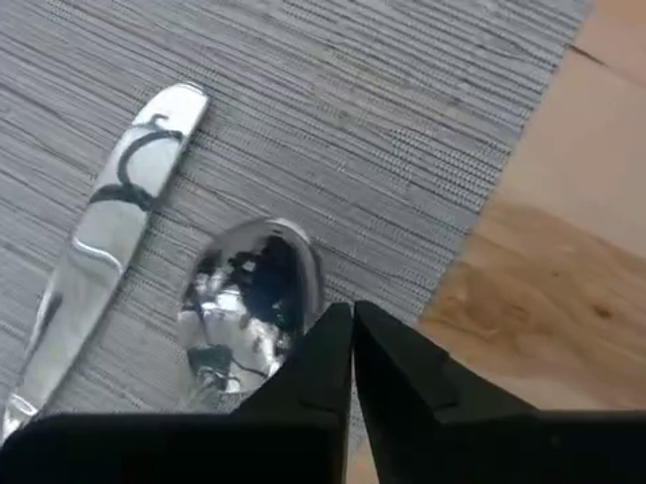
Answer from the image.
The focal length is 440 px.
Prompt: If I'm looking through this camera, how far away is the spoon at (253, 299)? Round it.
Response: 12 centimetres

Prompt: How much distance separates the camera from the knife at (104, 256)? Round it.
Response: 13 centimetres

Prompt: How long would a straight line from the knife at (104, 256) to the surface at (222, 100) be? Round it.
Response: 6 centimetres

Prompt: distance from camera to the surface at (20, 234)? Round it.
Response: 14 centimetres

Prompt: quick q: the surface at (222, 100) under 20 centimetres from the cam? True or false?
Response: true

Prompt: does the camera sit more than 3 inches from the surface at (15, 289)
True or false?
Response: true

